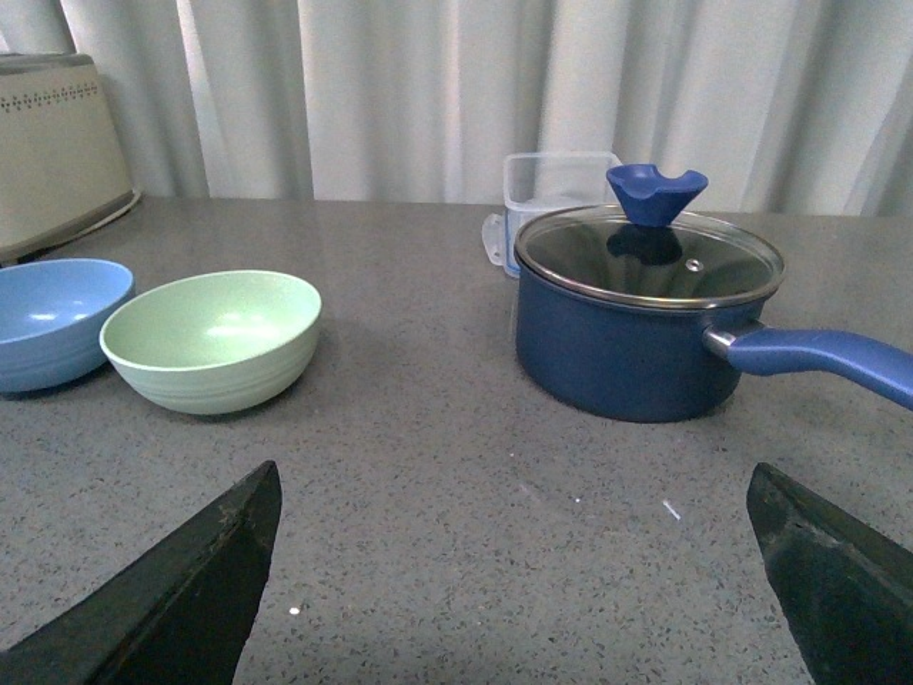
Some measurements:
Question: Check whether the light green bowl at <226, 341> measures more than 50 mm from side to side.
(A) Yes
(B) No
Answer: (A) Yes

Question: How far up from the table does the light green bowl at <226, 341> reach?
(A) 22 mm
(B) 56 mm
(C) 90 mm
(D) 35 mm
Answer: (B) 56 mm

